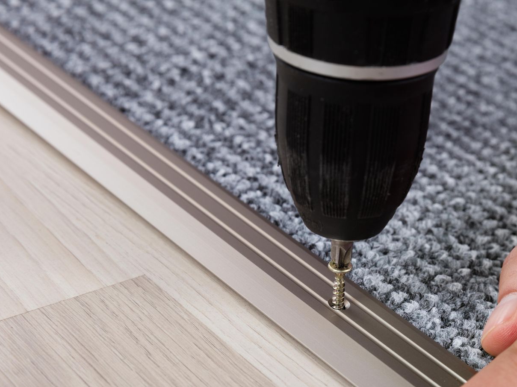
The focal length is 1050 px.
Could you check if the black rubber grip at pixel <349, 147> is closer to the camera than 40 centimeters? yes
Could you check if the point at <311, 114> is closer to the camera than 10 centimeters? no
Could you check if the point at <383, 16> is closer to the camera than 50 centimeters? yes
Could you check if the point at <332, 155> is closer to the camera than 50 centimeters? yes
